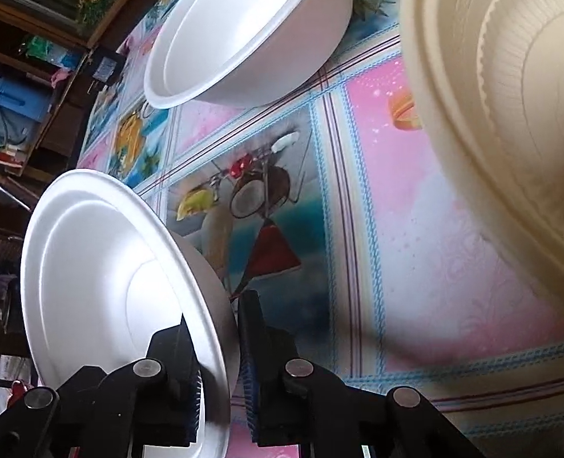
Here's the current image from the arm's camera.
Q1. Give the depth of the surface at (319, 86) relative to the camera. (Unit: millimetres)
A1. 172 millimetres

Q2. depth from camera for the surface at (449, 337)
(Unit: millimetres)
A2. 102 millimetres

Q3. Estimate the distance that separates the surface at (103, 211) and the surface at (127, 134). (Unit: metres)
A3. 0.256 metres

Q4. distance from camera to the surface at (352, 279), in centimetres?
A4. 13.3 centimetres

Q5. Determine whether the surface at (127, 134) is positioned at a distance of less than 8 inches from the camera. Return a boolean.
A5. False

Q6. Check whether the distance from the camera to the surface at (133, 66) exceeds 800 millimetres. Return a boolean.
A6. False

